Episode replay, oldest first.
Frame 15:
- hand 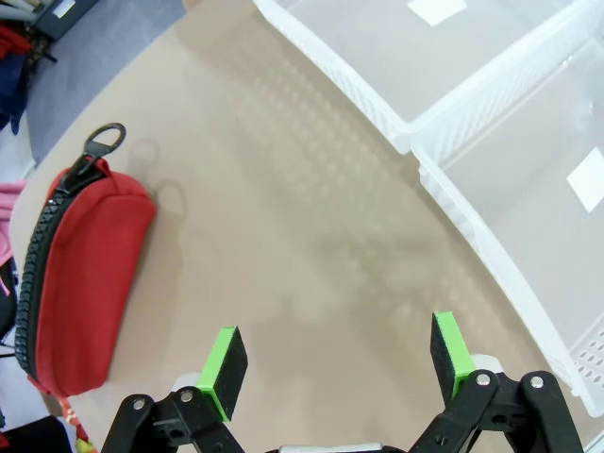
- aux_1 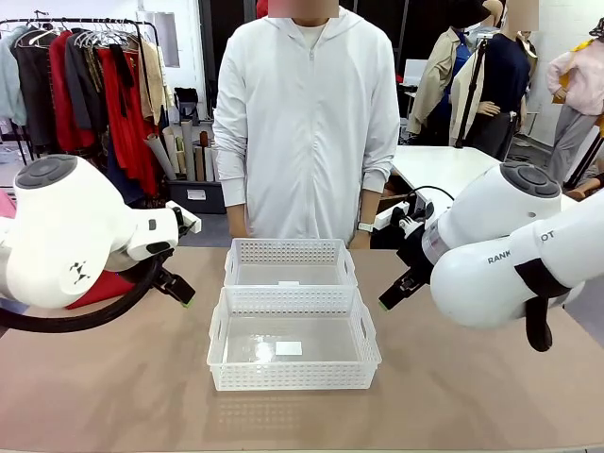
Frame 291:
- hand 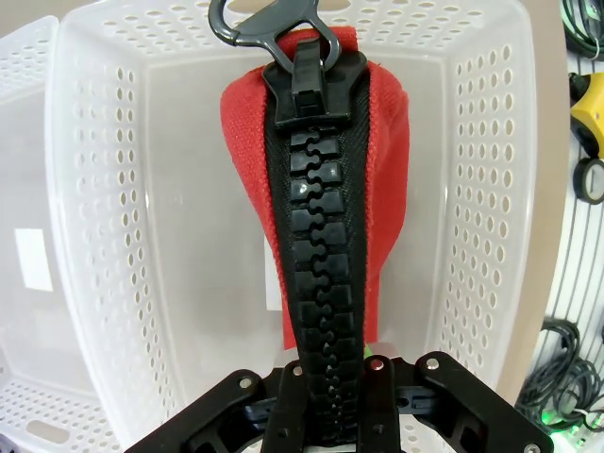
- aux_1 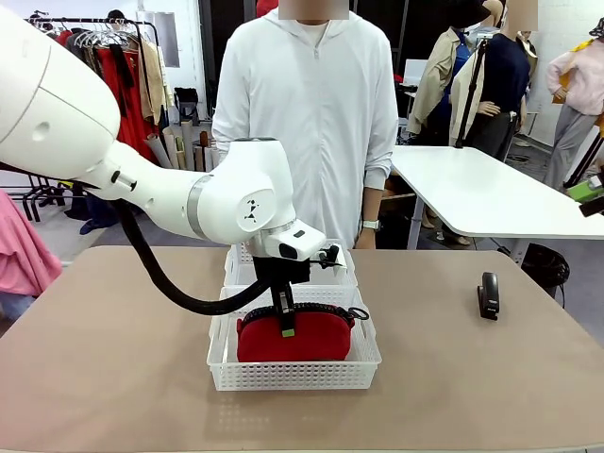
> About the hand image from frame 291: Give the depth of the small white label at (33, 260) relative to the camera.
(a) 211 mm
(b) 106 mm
(a)
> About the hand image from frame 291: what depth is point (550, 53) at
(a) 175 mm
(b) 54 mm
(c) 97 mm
(a)
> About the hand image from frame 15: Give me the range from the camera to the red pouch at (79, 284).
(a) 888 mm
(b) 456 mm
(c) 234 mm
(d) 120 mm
(c)
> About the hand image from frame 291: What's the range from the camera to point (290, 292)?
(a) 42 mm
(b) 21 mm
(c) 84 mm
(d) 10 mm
(c)
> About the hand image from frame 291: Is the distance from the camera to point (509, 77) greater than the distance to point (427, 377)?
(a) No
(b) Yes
(b)
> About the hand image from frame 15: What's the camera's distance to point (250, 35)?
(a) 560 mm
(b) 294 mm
(b)
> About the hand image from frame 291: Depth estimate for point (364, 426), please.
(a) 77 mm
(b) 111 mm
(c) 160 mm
(a)
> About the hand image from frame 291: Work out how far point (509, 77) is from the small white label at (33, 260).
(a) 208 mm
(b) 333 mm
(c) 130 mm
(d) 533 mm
(b)
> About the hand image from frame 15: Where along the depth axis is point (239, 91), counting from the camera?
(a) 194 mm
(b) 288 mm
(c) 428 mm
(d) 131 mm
(b)
